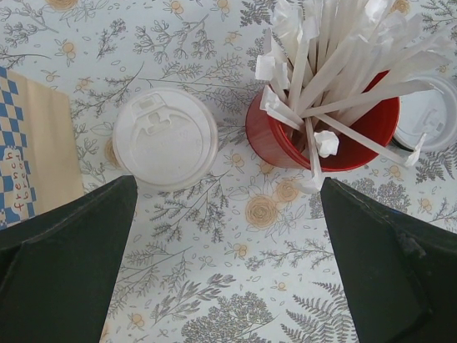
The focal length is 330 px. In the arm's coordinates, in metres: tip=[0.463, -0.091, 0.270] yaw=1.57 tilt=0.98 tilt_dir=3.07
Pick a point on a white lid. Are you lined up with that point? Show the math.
White lid: pixel (165, 134)
Going straight down, the gripper lands at: (209, 180)
Error right in the picture: about -0.041 m
Error up in the picture: about 0.039 m
Picture right, in the arm's axes = (cos(yaw), sin(yaw)) = (cos(1.57), sin(1.57)) = (0.001, 1.000)
Picture up, in the arm's axes = (-sin(yaw), cos(yaw)) = (-1.000, 0.001)
Move = error right * picture right + error up * picture up = -0.041 * (0.001, 1.000) + 0.039 * (-1.000, 0.001) = (-0.039, -0.041) m
Target = tip + move = (0.463, -0.091) + (-0.039, -0.041) = (0.424, -0.132) m
Length of the move = sqrt((-0.039)^2 + (-0.041)^2) = 0.057 m
Lined up (within 0.02 m)? 0.057 >= 0.02, so no
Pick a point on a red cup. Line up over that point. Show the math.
Red cup: pixel (376, 128)
Going straight down, the gripper lands at: (209, 180)
Error right in the picture: about 0.135 m
Error up in the picture: about 0.046 m
Picture right, in the arm's axes = (cos(yaw), sin(yaw)) = (cos(1.57), sin(1.57)) = (0.001, 1.000)
Picture up, in the arm's axes = (-sin(yaw), cos(yaw)) = (-1.000, 0.001)
Move = error right * picture right + error up * picture up = 0.135 * (0.001, 1.000) + 0.046 * (-1.000, 0.001) = (-0.046, 0.135) m
Target = tip + move = (0.463, -0.091) + (-0.046, 0.135) = (0.417, 0.044) m
Length of the move = sqrt((-0.046)^2 + 0.135^2) = 0.143 m
Lined up before moving (within 0.02 m)? 0.143 >= 0.02, so no
